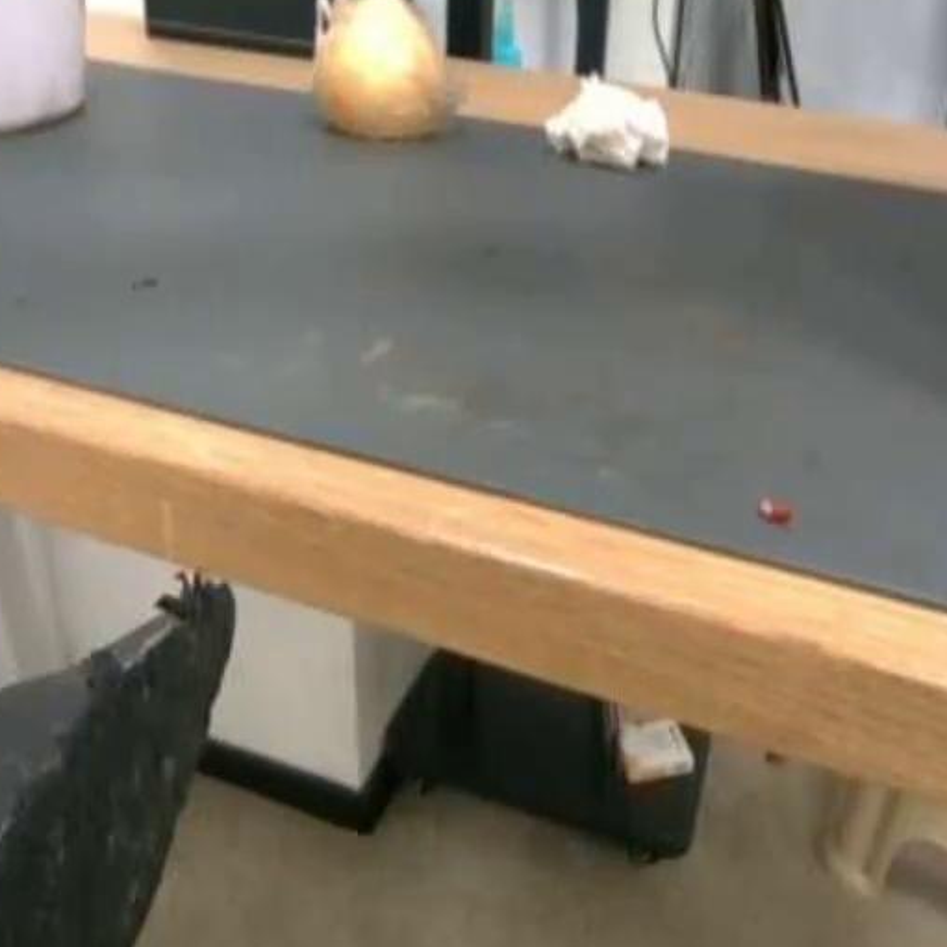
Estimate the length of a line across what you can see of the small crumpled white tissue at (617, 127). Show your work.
True size ~ 6.3 cm
Edge pixels: (562, 109), (669, 145)
Size in pixels = sqrt((669 - 562)**2 + (145 - 109)**2) = 113 px
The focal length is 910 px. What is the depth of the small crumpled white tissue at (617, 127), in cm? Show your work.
Distance from the camera = focal length * true size / size in pixels = 910 * 6.3 / 113 = 50.7 cm
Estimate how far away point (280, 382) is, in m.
0.269
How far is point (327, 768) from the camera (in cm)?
126.7
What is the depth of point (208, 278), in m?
0.331
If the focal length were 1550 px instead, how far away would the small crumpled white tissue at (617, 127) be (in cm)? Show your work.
Distance from the camera = focal length * true size / size in pixels = 1550 * 6.3 / 113 = 86.4 cm
